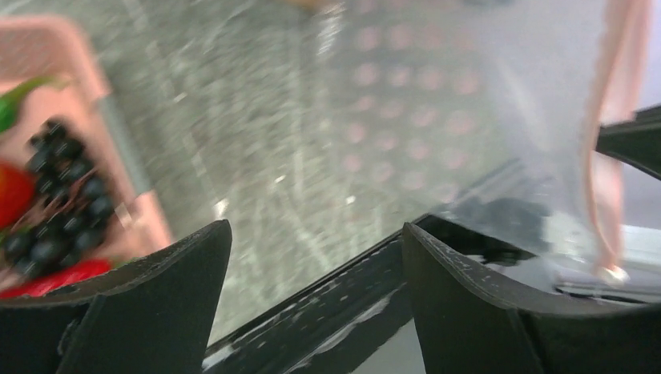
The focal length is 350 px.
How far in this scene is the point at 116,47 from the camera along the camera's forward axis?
0.35 metres

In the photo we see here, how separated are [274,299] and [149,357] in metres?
0.33

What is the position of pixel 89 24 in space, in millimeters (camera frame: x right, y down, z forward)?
(-237, -160, 336)

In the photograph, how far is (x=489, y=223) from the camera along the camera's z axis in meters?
0.49

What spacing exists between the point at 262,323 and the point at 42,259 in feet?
0.71

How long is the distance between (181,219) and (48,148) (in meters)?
0.13

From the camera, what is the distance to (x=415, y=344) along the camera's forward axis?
1.616 feet

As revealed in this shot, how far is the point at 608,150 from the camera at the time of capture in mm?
210

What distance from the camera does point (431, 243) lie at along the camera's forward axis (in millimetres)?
114

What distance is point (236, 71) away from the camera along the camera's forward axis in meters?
0.41

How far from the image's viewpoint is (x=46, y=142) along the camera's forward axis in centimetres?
28.6

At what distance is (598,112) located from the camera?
0.668ft

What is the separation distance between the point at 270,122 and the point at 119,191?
0.617ft

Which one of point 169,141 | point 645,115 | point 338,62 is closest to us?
point 645,115

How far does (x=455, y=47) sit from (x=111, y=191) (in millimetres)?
631

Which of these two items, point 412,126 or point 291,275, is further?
point 412,126

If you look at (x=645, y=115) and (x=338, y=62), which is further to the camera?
(x=338, y=62)

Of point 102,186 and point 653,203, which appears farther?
point 653,203

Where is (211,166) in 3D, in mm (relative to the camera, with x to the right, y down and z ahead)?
(-130, -22, 380)

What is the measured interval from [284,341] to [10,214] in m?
0.28

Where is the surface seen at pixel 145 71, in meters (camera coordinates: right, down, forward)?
(-0.193, -0.120, 0.358)

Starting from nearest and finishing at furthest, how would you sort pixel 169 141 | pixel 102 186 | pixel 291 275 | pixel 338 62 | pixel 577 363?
pixel 577 363 < pixel 102 186 < pixel 169 141 < pixel 291 275 < pixel 338 62

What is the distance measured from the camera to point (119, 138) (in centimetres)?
26.3
